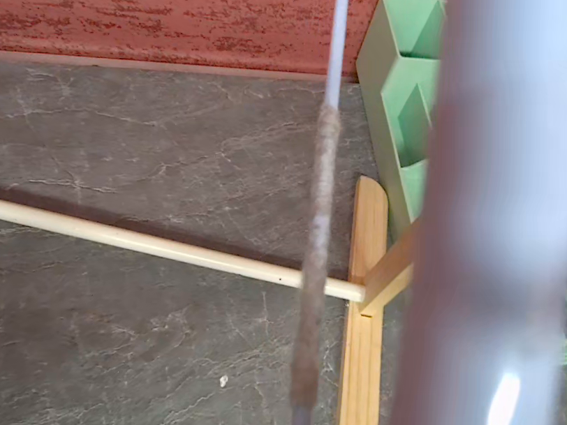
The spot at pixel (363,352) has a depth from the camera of 0.37 meters.
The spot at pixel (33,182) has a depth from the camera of 0.40 meters.
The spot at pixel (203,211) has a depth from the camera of 0.41 meters.
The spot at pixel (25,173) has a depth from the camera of 0.40 meters.
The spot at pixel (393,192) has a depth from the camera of 0.42 meters.
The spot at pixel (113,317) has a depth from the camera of 0.36 meters.
